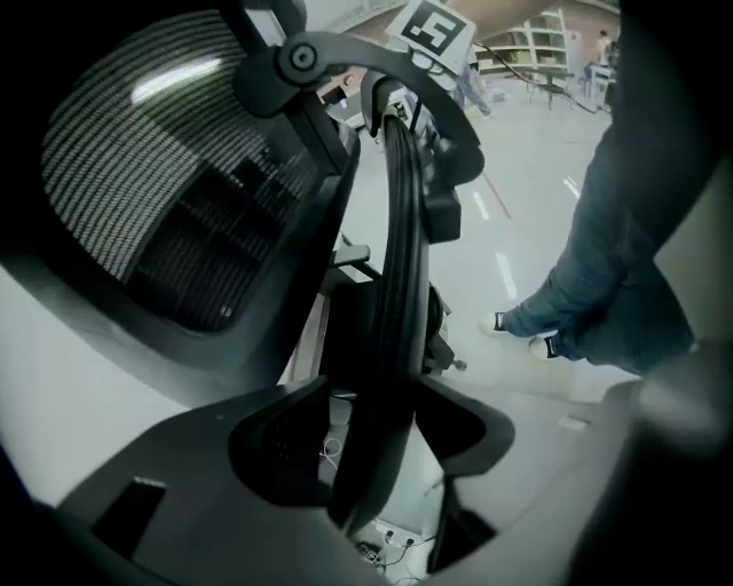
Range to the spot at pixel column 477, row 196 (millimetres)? 1258mm
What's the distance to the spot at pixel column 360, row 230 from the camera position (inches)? 69.6in
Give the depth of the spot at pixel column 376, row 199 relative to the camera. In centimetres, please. 192.2cm
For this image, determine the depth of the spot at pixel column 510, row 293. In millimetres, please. 894mm
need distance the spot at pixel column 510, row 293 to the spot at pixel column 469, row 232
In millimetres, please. 555mm
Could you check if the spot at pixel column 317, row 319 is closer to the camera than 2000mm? yep
